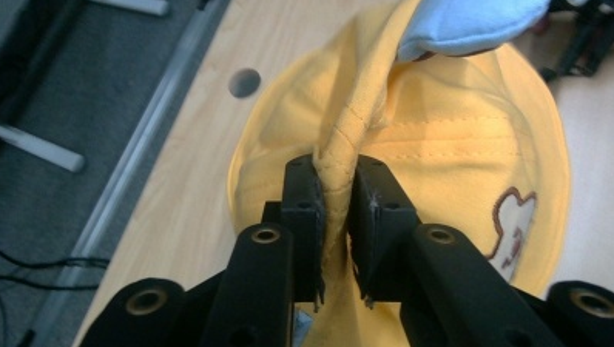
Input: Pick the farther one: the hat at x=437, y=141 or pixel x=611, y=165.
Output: pixel x=611, y=165
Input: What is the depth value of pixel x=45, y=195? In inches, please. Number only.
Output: 50.5
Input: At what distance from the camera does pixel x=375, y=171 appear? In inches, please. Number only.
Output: 3.9
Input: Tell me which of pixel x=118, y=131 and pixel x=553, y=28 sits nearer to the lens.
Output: pixel x=553, y=28
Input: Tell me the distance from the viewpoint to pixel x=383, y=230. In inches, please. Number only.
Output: 3.2
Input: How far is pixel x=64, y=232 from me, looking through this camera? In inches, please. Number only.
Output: 47.8
